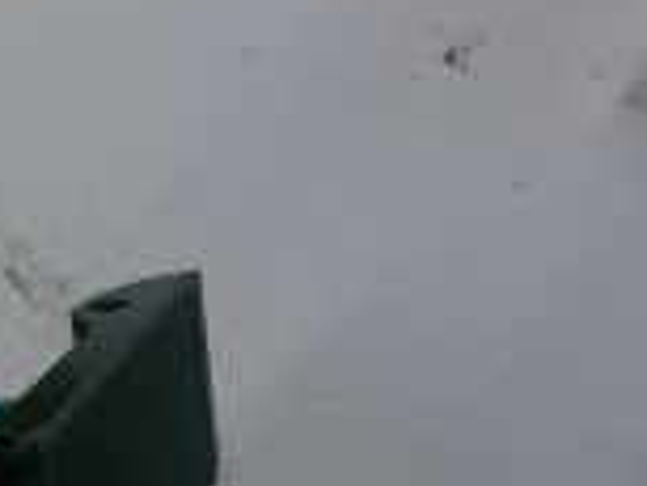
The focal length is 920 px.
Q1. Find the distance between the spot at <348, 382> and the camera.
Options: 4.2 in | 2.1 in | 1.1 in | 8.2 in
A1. 8.2 in

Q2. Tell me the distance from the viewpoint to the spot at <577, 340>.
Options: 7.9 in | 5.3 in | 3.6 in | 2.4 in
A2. 7.9 in

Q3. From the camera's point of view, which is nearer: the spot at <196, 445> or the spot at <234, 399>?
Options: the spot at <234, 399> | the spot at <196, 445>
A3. the spot at <196, 445>

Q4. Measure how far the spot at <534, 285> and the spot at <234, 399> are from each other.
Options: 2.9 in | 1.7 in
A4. 2.9 in

